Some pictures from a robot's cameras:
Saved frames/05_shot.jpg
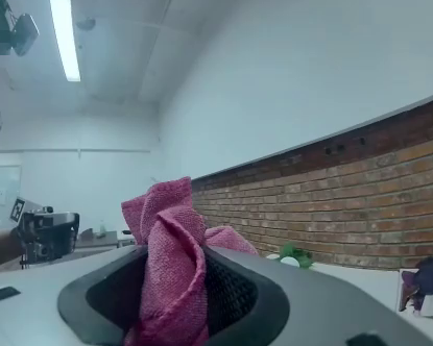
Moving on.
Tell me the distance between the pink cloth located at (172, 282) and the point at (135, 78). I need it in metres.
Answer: 2.87
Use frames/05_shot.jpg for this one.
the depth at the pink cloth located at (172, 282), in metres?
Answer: 0.08
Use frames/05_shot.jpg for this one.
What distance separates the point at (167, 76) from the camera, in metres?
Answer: 2.23
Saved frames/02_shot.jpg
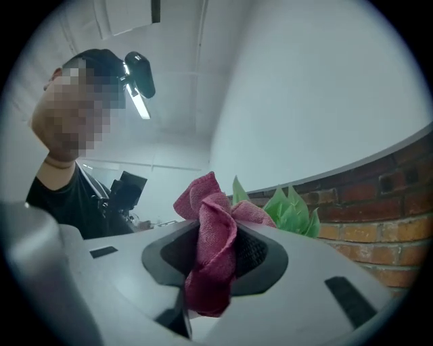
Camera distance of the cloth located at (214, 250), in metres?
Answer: 0.08
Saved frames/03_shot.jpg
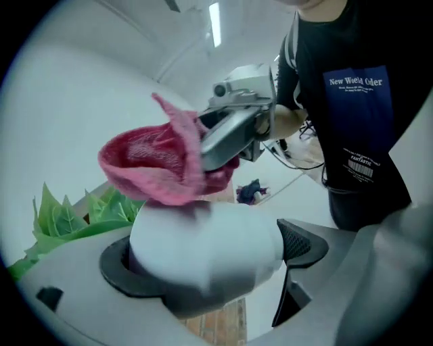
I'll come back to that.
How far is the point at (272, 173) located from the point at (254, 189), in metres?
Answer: 0.24
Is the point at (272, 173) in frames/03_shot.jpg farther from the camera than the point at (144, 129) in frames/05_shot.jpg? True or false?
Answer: False.
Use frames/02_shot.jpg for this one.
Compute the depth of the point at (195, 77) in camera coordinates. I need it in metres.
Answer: 1.30
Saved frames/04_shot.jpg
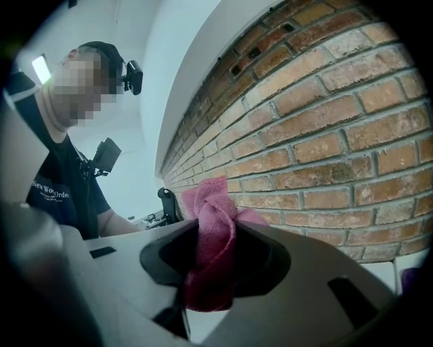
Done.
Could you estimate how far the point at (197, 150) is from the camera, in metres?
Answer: 0.56
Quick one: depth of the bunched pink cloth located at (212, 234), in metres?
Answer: 0.08
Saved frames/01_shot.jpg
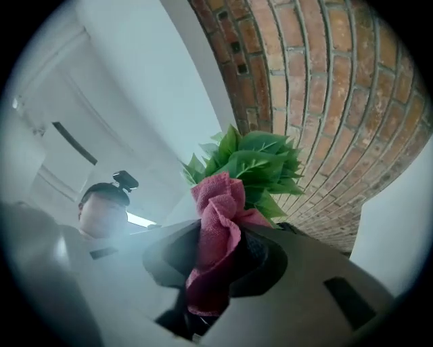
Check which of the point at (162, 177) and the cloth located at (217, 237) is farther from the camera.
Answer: point at (162, 177)
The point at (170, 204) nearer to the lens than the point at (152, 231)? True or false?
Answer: False.
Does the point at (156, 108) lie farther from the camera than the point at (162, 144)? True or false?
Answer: False.
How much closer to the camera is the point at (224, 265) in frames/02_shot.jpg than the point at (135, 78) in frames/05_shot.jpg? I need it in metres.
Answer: 2.03
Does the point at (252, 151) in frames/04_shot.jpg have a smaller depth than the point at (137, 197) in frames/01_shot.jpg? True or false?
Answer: True.
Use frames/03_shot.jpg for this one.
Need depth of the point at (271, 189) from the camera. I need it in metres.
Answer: 0.75
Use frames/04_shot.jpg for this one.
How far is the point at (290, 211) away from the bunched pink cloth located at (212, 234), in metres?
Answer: 0.27
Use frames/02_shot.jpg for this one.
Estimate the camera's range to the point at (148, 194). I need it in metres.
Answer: 2.25
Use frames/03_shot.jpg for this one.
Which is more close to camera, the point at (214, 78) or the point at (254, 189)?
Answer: point at (254, 189)
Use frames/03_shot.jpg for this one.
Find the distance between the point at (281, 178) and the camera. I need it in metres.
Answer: 0.74
